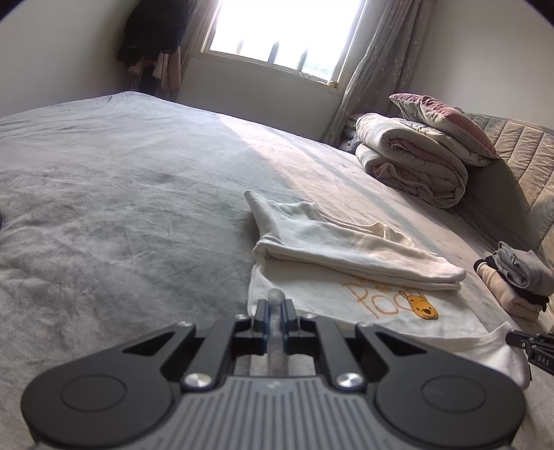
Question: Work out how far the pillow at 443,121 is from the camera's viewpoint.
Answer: 836 mm

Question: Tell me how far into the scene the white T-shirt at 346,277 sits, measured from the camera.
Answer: 293 mm

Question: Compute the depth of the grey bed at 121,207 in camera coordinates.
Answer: 270 mm

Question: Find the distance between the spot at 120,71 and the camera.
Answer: 1651 mm

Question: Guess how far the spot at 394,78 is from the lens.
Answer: 1902 mm

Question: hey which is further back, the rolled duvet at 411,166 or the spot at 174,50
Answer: The spot at 174,50

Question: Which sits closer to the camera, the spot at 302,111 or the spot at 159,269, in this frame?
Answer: The spot at 159,269

